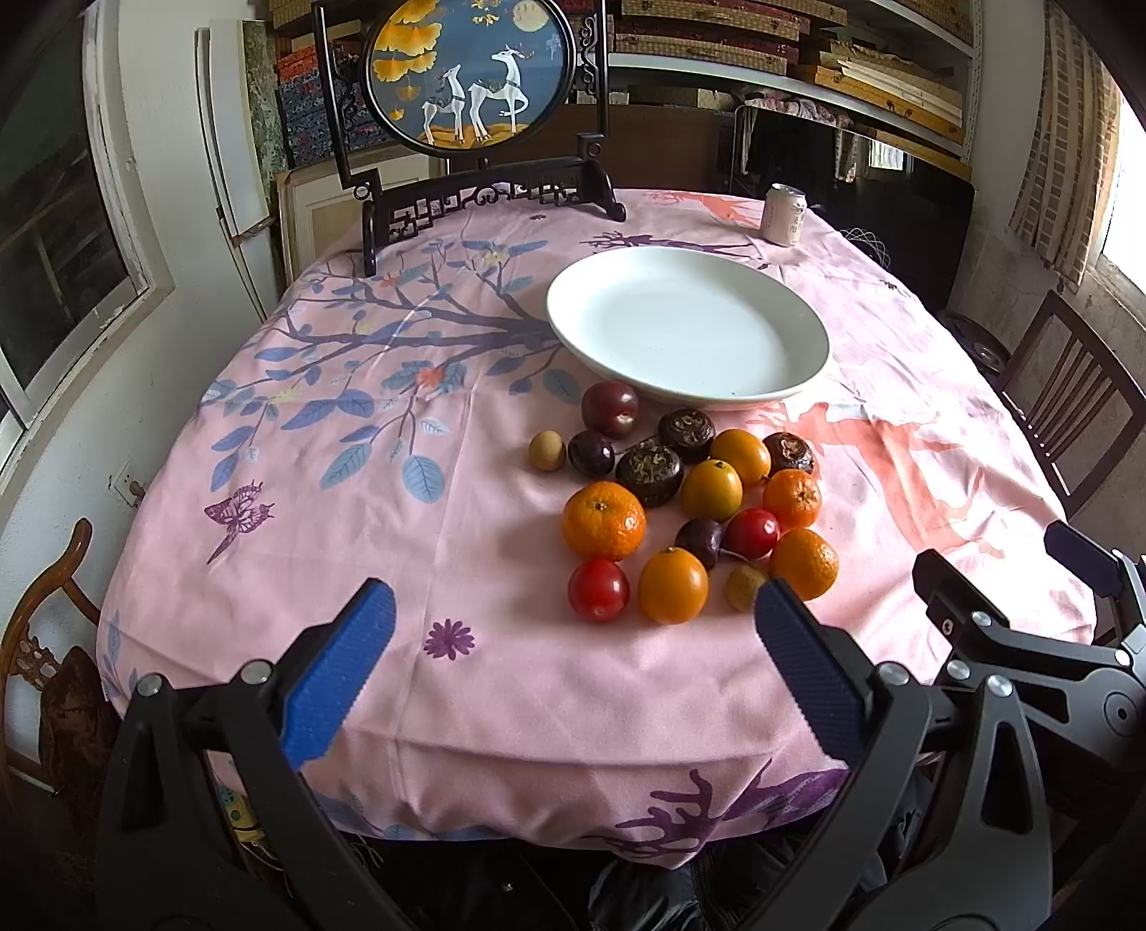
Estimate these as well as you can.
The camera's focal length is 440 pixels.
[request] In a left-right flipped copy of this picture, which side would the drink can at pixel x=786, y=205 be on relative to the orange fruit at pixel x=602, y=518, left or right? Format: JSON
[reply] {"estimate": "left"}
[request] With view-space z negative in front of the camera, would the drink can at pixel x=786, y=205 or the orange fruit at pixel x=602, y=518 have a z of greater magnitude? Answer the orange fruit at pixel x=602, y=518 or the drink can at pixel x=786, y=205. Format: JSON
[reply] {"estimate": "the drink can"}
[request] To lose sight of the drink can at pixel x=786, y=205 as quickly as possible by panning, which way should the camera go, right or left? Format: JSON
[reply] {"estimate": "left"}
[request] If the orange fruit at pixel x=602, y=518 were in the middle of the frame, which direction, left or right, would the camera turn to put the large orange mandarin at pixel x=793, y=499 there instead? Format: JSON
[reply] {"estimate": "right"}
